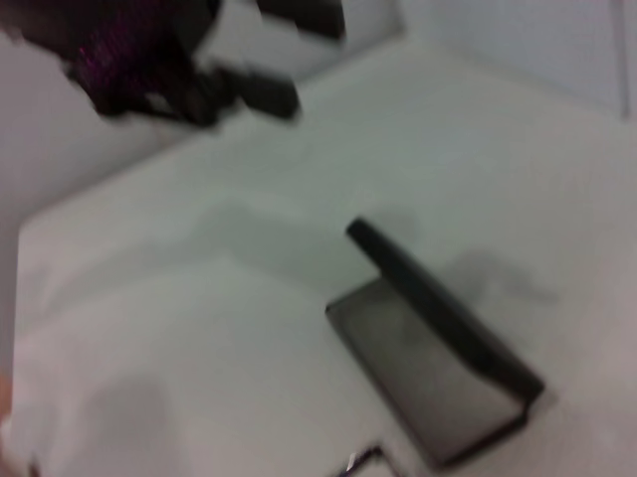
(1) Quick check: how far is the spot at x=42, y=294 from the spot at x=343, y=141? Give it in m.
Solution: Around 0.333 m.
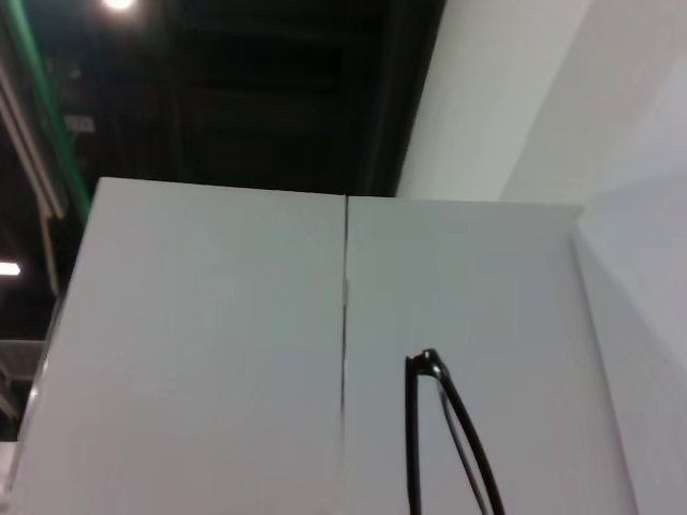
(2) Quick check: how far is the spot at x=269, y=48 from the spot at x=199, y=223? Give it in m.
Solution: Around 3.653 m.
